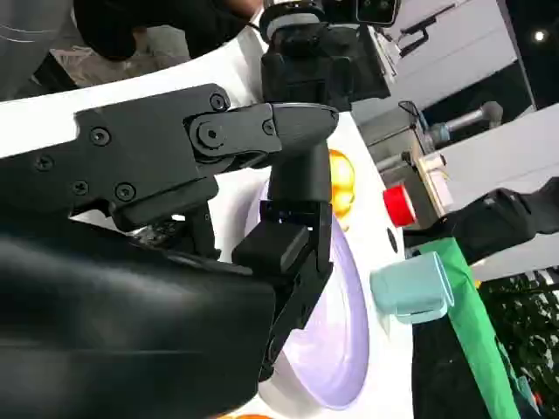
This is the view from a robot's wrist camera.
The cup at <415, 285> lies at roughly 45.4 centimeters from the camera.
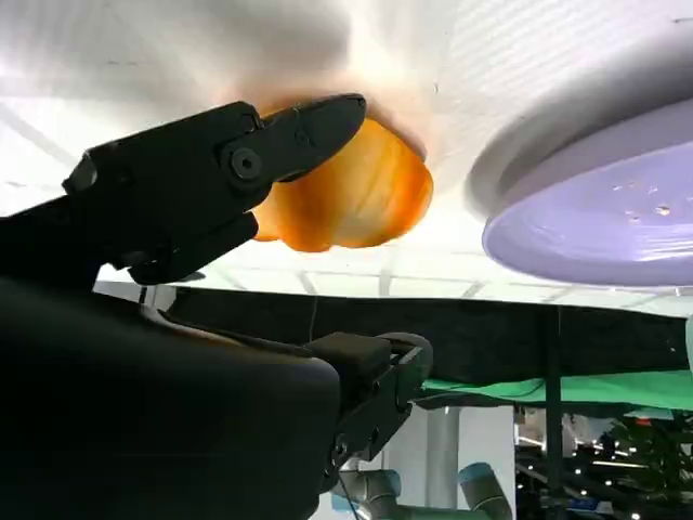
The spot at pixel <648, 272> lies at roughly 24.8 centimeters from the camera.
